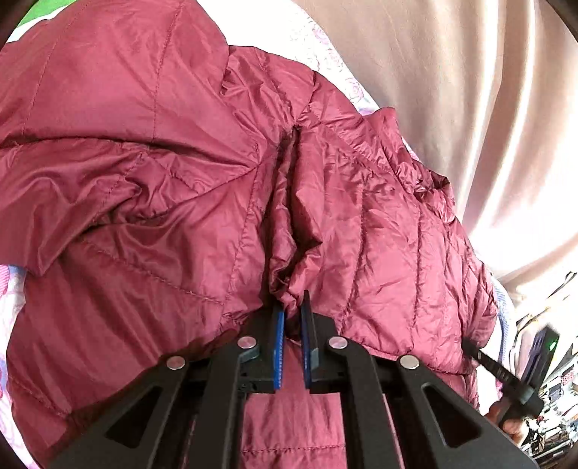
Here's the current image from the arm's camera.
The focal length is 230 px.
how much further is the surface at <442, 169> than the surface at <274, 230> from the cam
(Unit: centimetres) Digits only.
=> 16.8
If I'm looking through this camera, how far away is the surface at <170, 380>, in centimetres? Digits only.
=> 5.5
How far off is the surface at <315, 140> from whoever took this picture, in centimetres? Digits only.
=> 16.6
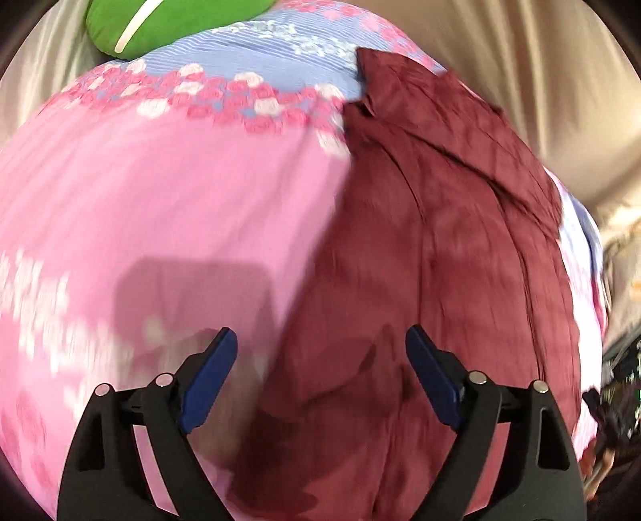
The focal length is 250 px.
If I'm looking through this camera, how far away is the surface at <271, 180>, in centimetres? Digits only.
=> 16.7
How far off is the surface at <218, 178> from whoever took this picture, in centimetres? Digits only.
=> 15.4
